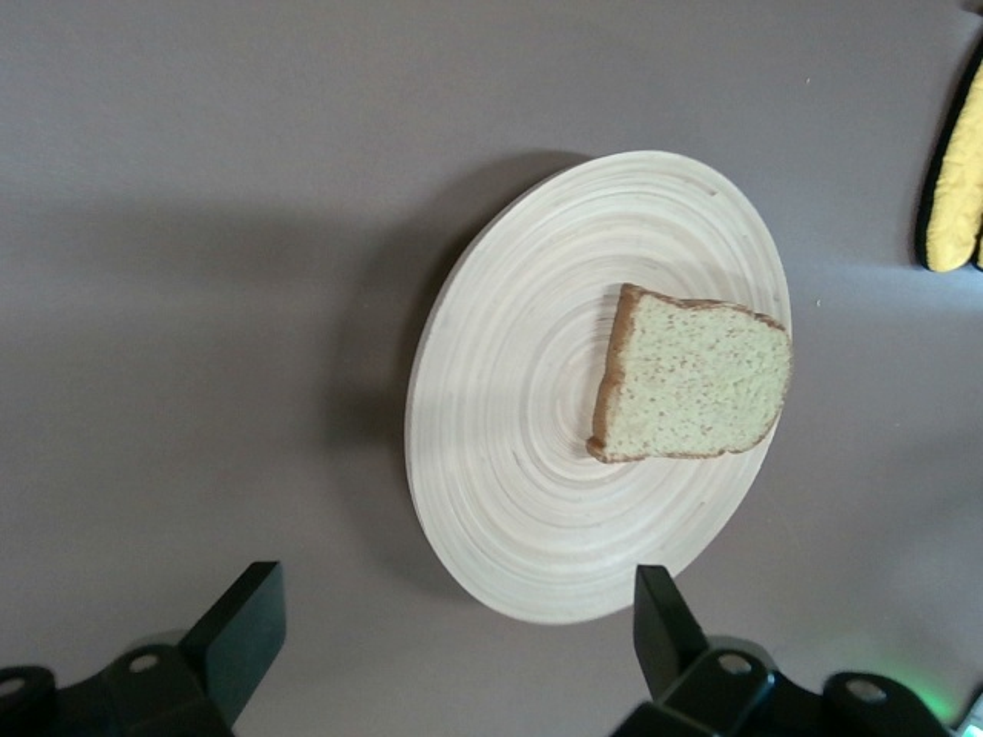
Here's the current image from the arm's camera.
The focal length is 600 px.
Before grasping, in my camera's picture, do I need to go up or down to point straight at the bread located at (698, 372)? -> up
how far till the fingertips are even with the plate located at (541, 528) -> 22.7 centimeters
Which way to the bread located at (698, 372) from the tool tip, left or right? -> right
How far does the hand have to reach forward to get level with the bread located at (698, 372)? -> 24.6 centimeters
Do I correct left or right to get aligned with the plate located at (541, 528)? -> right
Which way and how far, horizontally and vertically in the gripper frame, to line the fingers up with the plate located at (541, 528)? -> right by 4.0 centimeters, down by 6.0 centimeters
